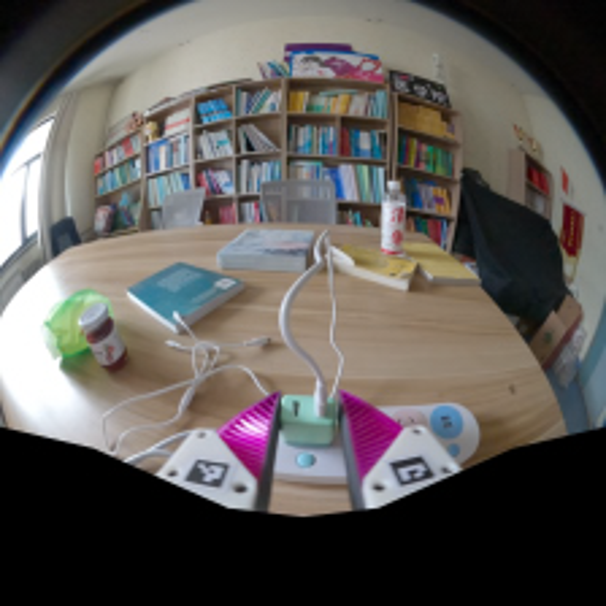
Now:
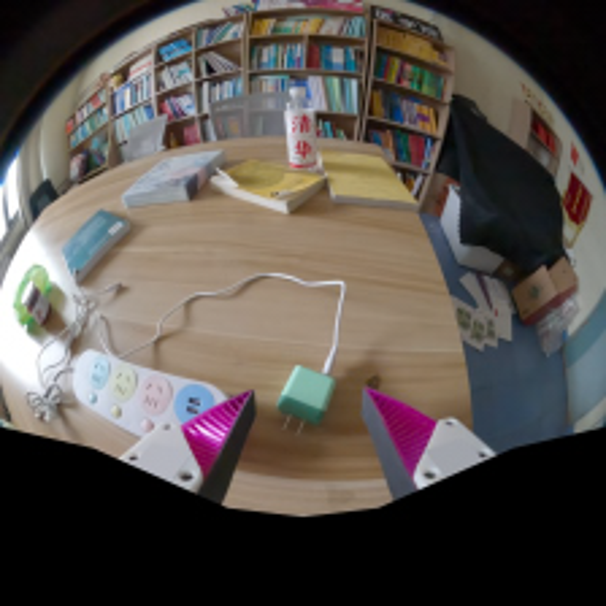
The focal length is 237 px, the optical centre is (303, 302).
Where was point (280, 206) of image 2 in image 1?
[401, 285]
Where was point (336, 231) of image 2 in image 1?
[445, 303]
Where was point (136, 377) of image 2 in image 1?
hidden
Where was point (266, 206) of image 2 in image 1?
[387, 285]
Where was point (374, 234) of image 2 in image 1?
[467, 303]
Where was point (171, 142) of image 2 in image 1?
[207, 220]
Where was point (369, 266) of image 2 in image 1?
[476, 324]
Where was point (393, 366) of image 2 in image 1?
[515, 378]
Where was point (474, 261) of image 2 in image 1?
hidden
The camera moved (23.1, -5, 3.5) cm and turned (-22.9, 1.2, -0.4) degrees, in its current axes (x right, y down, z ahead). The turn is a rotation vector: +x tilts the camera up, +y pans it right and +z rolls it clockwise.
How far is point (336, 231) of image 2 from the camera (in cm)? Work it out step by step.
In image 1: (445, 303)
Lens distortion: too large to triangulate
Depth by eye ≈ 36.2 cm
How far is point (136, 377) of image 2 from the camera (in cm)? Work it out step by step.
In image 1: hidden, so can't triangulate
Depth by eye ≈ 18.4 cm
